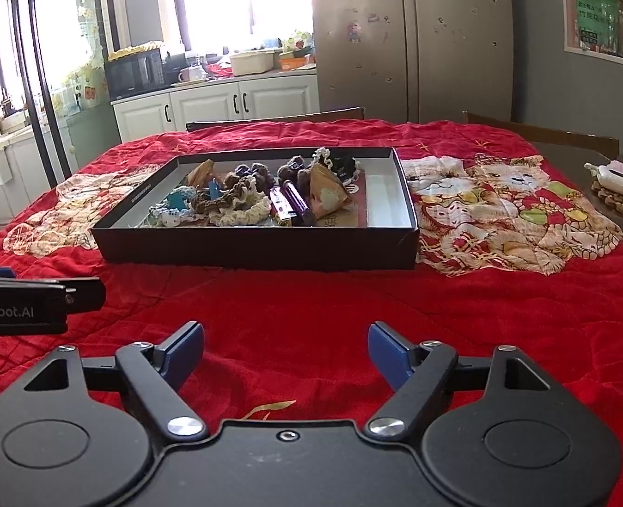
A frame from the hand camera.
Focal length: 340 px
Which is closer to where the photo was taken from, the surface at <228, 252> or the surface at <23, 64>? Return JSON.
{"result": "surface at <228, 252>"}
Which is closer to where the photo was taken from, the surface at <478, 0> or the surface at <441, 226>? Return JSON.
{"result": "surface at <441, 226>"}
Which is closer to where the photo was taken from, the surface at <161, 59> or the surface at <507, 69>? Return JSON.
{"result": "surface at <507, 69>"}
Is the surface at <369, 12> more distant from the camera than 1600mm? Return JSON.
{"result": false}
